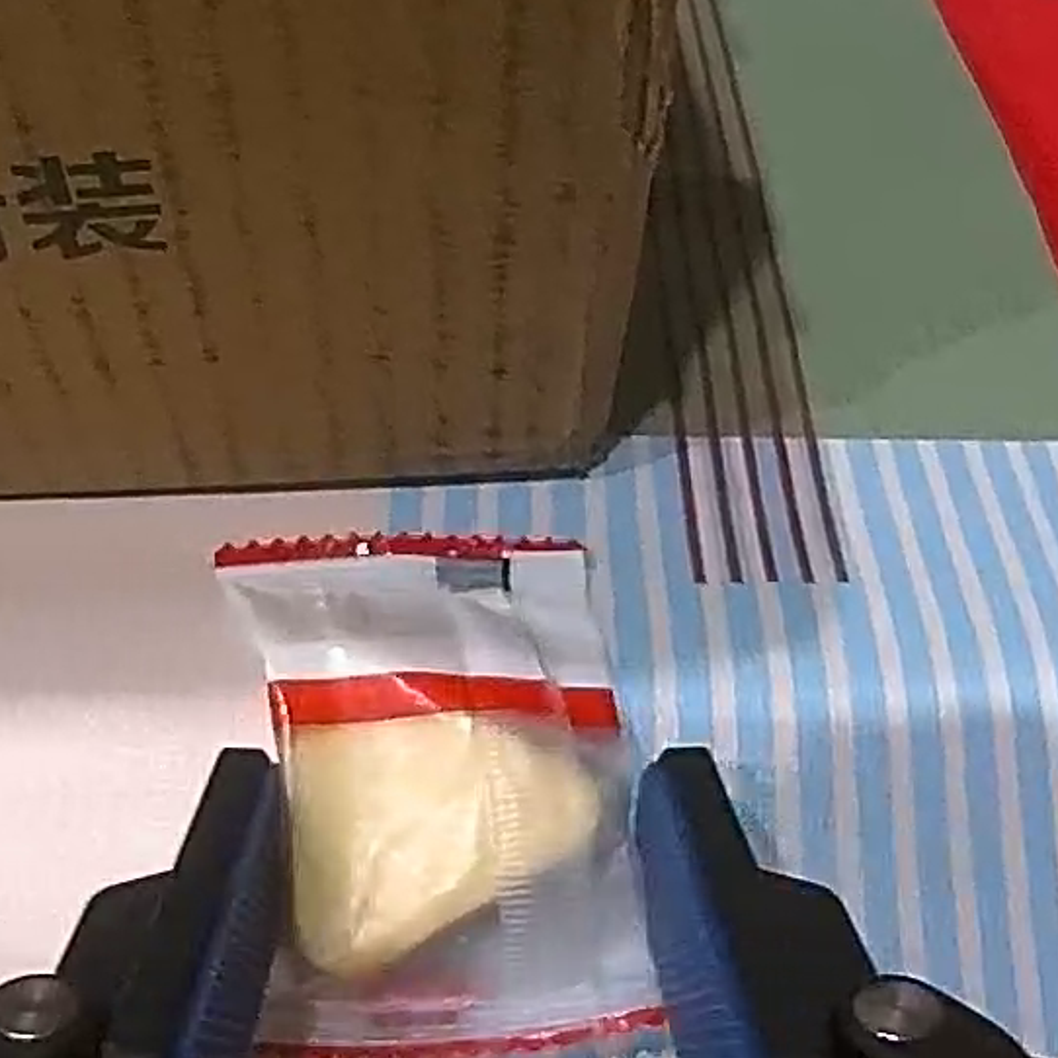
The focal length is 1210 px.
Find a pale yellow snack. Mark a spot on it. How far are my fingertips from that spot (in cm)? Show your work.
Where the fingertips would meet: at (470, 790), depth ≈ 12.9 cm
Pale yellow snack: at (416, 818), depth ≈ 11.5 cm
Forward = object depth - fingertip depth = 11.5 - 12.9 = -1.4 cm
Right of the fingertips ≈ -0.5 cm
Down from the fingertips ≈ -0.1 cm
Total distance = sqrt(forward^2 + right^2 + down^2) = sqrt((-1.4)^2 + (-0.5)^2 + (-0.1)^2) = 1.5 cm
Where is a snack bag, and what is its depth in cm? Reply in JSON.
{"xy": [438, 678], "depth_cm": 12.4}
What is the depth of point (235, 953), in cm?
9.1
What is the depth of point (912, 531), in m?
0.147
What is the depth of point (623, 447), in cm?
15.6
